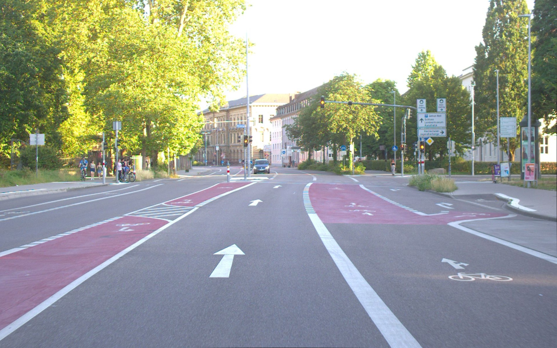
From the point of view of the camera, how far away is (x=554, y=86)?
5580cm

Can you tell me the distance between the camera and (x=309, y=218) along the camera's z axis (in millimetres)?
24877

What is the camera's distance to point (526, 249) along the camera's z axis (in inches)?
652

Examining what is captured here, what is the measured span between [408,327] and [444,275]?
13.5 ft

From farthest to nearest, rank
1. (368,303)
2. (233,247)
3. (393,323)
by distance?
(233,247) → (368,303) → (393,323)

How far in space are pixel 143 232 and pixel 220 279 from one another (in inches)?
298

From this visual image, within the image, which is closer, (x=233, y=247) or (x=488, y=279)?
(x=488, y=279)

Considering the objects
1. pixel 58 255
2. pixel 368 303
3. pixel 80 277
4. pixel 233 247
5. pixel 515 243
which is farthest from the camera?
pixel 515 243

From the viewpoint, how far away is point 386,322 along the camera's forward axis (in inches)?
360

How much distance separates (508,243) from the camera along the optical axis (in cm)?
1811

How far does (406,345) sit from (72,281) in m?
5.08

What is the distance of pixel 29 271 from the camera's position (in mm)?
12913

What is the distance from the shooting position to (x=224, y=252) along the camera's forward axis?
15.6m

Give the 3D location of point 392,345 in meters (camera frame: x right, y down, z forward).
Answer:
(0.92, 1.40, 7.97)

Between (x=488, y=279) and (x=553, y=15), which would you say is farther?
(x=553, y=15)

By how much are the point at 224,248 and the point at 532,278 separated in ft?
18.1

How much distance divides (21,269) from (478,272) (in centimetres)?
607

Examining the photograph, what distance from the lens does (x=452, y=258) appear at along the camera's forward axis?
1503 cm

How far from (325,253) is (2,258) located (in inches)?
194

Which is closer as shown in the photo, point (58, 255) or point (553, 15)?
point (58, 255)

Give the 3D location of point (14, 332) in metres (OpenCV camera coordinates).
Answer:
(-2.22, 1.36, 8.40)

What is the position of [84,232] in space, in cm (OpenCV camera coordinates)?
(-393, 126, 2034)

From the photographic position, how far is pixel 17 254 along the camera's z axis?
1555cm
